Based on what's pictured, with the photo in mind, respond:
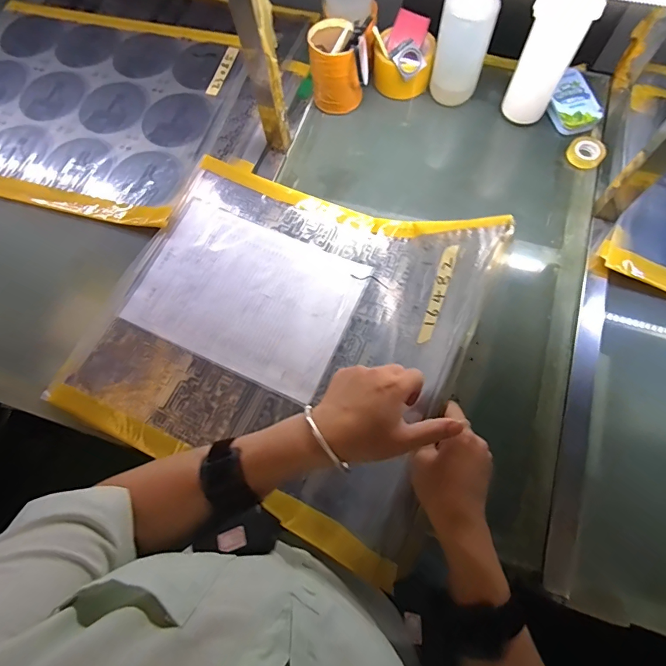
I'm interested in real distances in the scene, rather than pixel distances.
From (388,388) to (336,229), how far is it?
307 mm

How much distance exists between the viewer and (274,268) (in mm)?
576

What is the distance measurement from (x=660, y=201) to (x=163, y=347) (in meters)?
0.773

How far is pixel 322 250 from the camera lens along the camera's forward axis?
58.2 centimetres

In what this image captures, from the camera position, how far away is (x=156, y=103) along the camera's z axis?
2.274ft

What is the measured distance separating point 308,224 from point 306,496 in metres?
0.379

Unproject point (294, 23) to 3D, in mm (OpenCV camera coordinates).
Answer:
(-68, -546, 698)

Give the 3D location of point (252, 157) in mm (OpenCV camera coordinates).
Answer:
(-132, -286, 645)

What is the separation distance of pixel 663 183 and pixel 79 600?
849 mm

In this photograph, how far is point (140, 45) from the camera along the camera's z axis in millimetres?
741

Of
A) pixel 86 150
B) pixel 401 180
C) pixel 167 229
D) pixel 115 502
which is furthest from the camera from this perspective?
pixel 401 180

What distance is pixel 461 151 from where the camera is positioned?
2.348 ft

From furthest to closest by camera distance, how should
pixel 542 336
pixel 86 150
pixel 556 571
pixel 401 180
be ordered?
pixel 401 180, pixel 86 150, pixel 542 336, pixel 556 571

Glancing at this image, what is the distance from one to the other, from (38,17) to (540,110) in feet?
3.109

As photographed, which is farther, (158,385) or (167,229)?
(167,229)

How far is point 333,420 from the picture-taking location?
352 millimetres

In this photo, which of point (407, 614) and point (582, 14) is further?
point (582, 14)

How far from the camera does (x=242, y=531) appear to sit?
32.0 cm

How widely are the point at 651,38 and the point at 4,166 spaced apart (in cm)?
103.5

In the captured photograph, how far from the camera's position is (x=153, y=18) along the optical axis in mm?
763

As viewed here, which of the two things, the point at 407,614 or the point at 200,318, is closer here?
the point at 407,614

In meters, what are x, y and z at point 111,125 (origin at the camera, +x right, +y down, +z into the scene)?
(-0.379, -0.354, 0.676)

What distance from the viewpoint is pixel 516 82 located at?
601 millimetres
